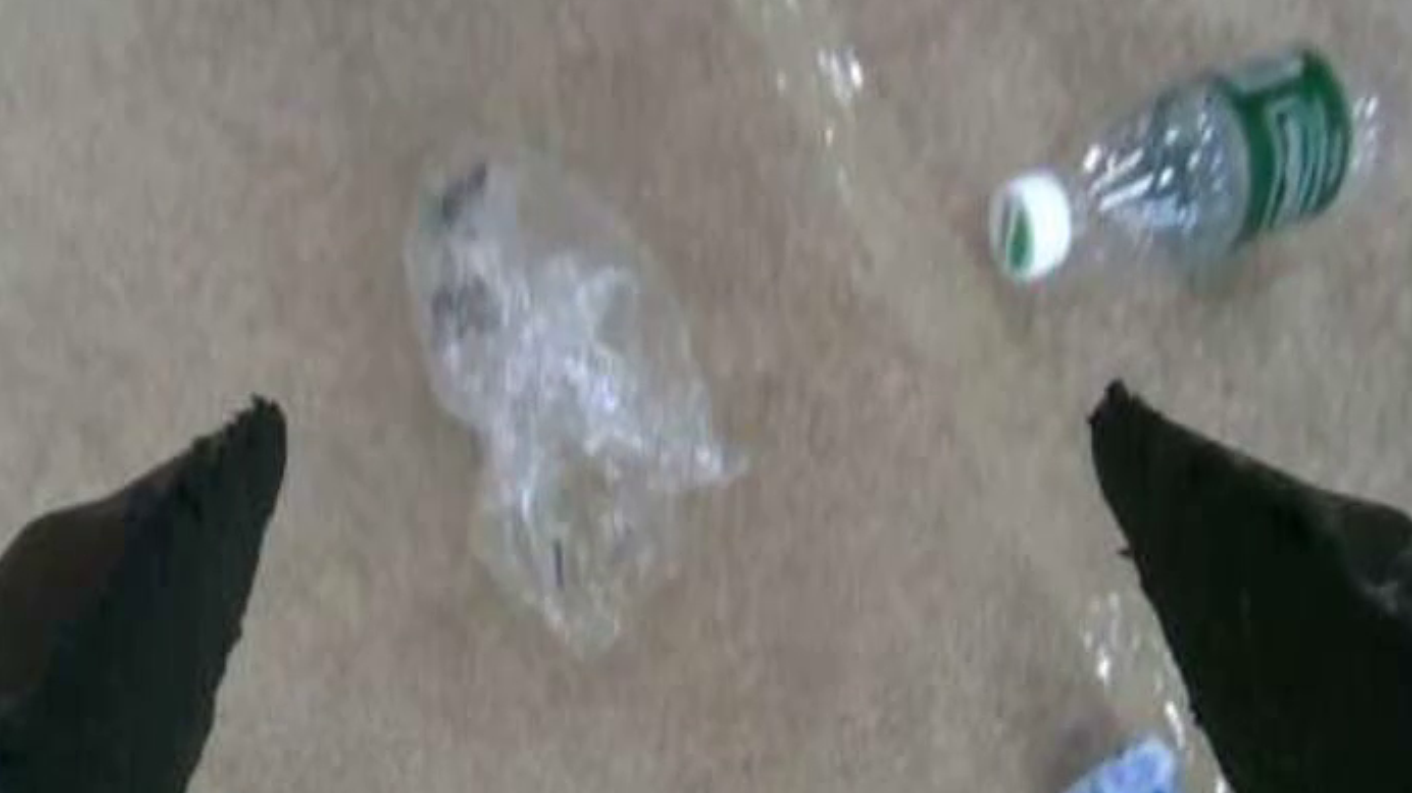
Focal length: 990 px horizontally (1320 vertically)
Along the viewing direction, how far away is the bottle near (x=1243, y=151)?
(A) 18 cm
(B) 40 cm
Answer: (B)
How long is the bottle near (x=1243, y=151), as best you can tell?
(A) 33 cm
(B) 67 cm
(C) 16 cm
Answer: (C)
